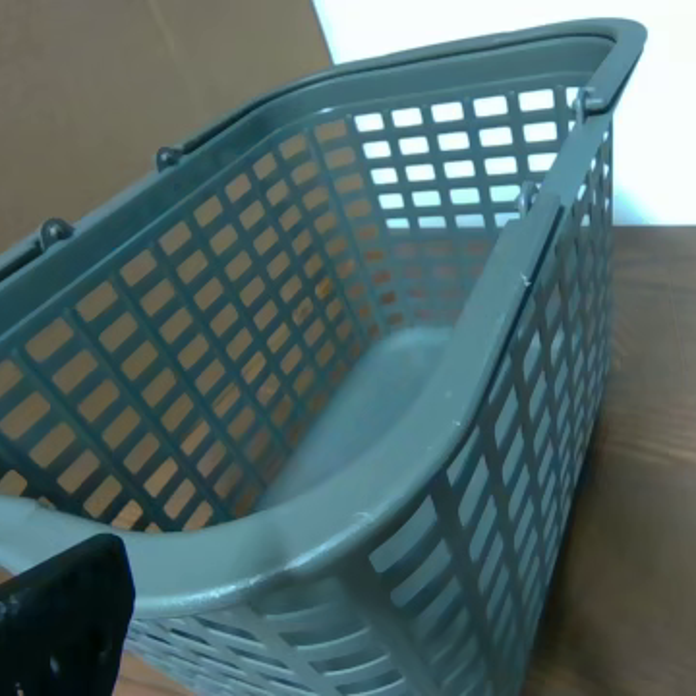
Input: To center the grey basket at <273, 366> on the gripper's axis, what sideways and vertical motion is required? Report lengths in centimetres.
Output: It's 11.8 cm left and 15.4 cm down in the gripper's frame.
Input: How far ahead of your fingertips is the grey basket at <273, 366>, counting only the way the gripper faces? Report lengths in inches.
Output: Around 14.2 in forward.
